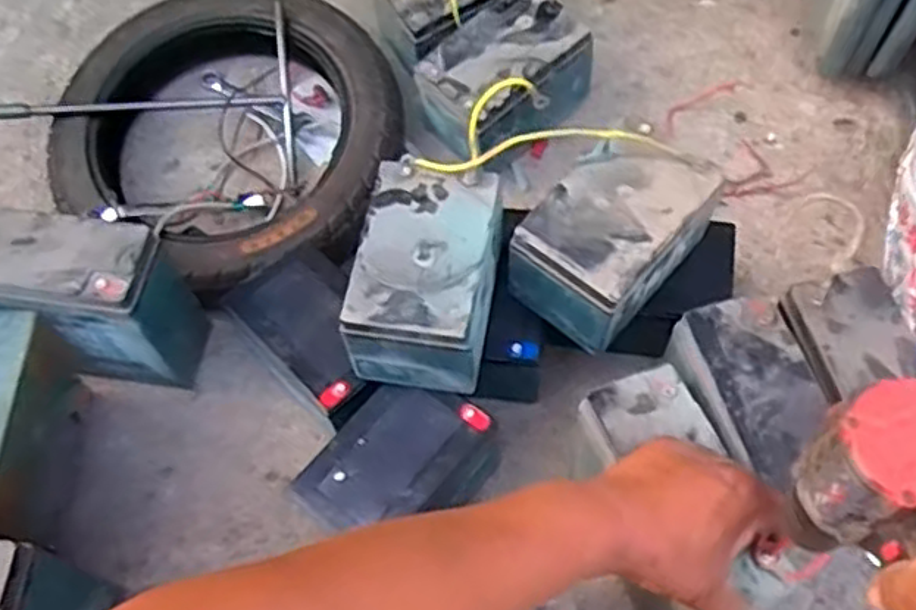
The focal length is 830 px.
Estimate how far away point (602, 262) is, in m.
0.625
